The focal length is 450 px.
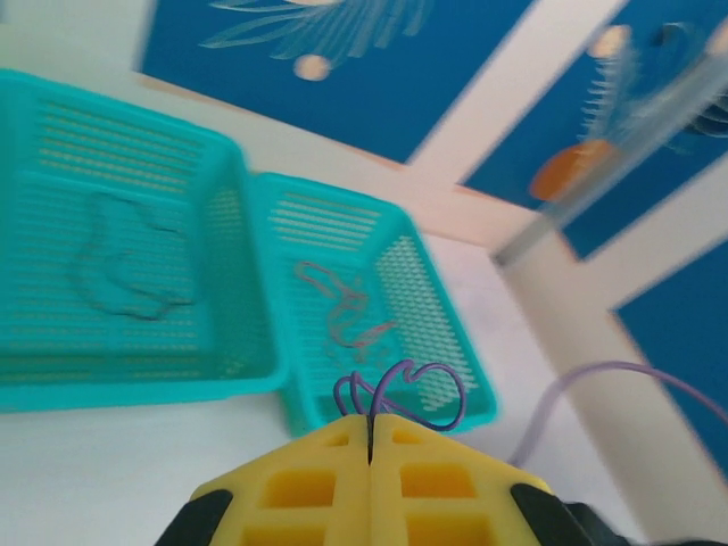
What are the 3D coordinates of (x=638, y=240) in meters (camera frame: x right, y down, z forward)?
(0.510, -0.059, 0.825)

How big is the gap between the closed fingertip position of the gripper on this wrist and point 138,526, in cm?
36.4

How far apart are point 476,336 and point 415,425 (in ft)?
2.369

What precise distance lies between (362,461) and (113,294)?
469 mm

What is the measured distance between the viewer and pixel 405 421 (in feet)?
0.282

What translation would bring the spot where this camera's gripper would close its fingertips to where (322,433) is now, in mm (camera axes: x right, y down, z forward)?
(-9, -5, -12)

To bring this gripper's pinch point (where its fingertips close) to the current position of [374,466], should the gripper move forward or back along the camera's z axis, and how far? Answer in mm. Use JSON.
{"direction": "back", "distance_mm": 24}

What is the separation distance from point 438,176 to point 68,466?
65.6cm

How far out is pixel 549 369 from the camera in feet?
2.763

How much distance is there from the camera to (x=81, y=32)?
466 millimetres

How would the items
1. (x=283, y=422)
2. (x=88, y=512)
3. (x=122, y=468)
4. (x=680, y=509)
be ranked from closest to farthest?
(x=88, y=512) → (x=122, y=468) → (x=283, y=422) → (x=680, y=509)

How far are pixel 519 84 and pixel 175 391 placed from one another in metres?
0.632

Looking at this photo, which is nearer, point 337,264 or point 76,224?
point 76,224

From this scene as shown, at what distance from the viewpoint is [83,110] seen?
0.476 meters

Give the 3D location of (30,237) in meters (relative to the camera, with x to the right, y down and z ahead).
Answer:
(-0.339, -0.036, 0.449)

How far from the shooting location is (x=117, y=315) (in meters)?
0.449

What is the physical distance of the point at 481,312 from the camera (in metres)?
0.836

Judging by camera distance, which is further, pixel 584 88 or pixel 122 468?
pixel 584 88

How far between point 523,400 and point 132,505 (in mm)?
588

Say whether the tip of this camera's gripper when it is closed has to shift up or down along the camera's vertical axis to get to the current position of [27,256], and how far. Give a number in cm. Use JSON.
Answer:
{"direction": "up", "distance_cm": 5.0}

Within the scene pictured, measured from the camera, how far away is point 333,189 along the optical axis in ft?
2.035

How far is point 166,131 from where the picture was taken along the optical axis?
1.725ft

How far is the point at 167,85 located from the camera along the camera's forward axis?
535mm

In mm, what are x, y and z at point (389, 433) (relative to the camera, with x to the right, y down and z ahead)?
(5, 30, 82)

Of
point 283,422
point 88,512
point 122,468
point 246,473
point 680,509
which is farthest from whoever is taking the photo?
point 680,509

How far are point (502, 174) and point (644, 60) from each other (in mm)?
276

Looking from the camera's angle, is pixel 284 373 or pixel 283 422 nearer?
pixel 284 373
